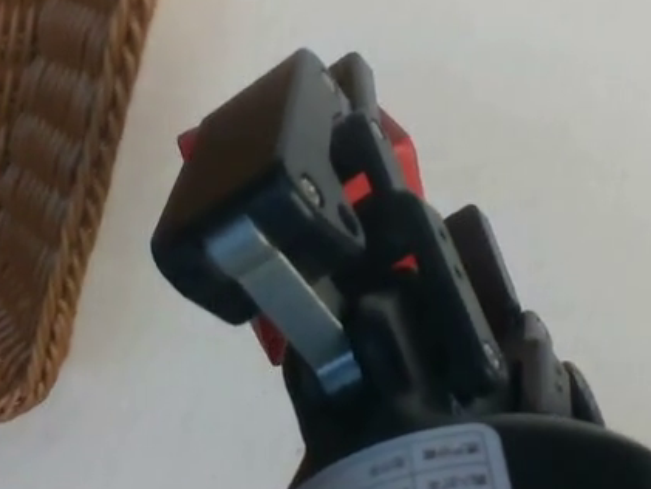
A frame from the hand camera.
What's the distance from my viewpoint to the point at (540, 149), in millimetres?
around 498 millimetres
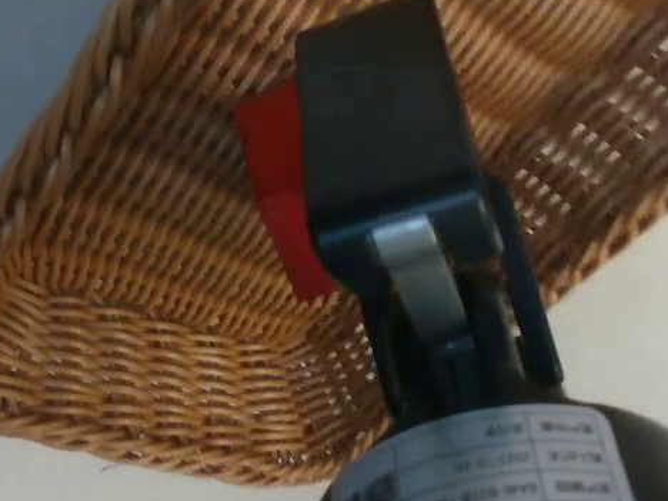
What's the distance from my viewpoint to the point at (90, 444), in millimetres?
around 318 millimetres
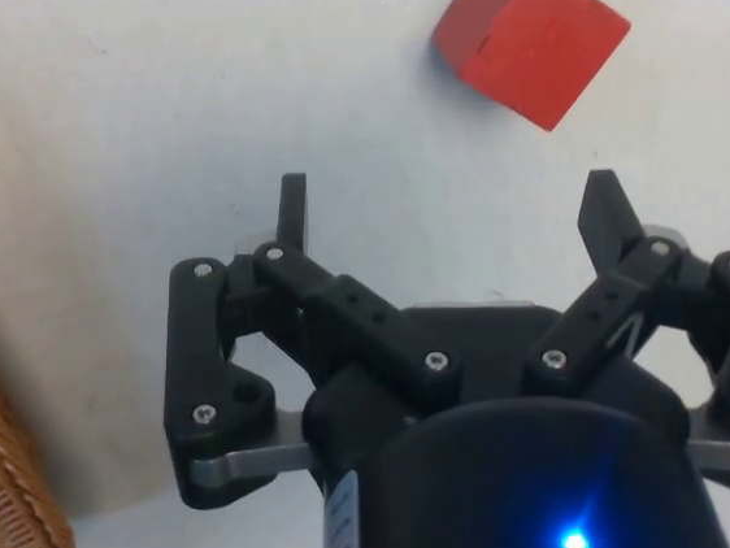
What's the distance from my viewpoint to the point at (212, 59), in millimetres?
around 334 millimetres
